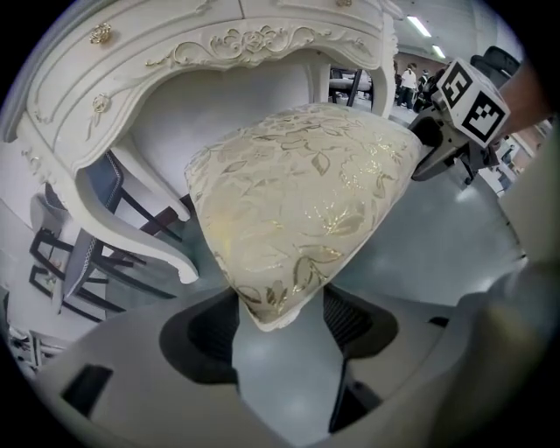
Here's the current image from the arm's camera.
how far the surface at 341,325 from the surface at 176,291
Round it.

66cm

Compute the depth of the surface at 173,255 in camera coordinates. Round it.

36cm

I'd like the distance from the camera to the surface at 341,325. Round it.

6cm

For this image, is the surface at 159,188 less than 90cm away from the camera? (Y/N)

Y

